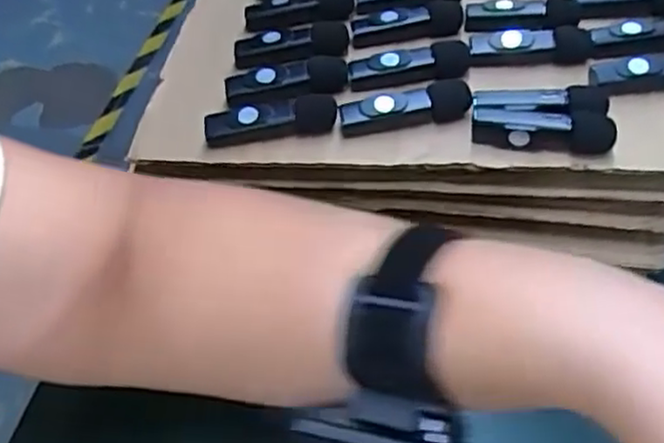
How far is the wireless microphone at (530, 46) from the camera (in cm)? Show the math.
Opposite edges: (468, 47), (591, 45)
Real size parallel to the image plane ≈ 6.6 cm
Size in the image = √((591 − 468)² + (47 − 45)²) = 123 px
Focal length ≈ 690 px
Distance = focal length × real size ÷ size in the image = 690 × 6.6 ÷ 123 = 37.0 cm
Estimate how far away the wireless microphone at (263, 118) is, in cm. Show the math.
Opposite edges: (204, 129), (337, 111)
Real size parallel to the image plane ≈ 6.7 cm
Size in the image = √((337 − 204)² + (129 − 111)²) = 134 px
Distance = focal length × real size ÷ size in the image = 690 × 6.7 ÷ 134 = 34.5 cm
